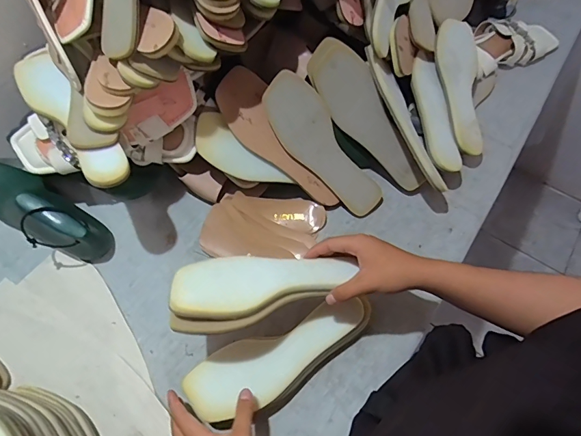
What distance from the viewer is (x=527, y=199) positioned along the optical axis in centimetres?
141.9

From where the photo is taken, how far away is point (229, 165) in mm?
565

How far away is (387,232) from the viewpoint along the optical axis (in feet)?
1.995

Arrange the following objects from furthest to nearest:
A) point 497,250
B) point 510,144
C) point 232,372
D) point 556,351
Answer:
point 497,250 > point 510,144 > point 232,372 > point 556,351

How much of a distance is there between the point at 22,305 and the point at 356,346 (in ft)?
1.546

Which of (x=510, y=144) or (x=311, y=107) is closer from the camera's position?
(x=311, y=107)

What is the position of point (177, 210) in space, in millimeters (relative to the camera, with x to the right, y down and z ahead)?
(-180, -13, 625)

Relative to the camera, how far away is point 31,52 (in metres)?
0.558

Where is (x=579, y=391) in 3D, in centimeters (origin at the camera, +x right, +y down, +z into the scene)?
(15.5, 9.3, 21.0)

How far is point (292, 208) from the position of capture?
607 mm

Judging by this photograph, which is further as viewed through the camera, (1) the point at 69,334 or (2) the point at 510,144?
(2) the point at 510,144

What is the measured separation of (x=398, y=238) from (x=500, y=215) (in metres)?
0.987

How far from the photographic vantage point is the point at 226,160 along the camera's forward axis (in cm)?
56.3

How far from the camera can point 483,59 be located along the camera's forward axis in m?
0.681

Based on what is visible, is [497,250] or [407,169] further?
[497,250]

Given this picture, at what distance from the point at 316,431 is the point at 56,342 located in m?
0.368

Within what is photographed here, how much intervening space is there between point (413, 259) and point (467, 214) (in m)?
0.215

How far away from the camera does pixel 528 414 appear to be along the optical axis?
0.216 meters

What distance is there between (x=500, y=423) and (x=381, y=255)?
8.93 inches

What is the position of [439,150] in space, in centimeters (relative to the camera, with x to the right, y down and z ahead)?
(23.6, -10.6, 61.8)

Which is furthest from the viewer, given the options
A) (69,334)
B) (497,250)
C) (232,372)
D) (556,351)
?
(497,250)

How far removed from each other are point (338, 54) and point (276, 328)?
394 millimetres

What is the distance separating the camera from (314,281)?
45.5 cm
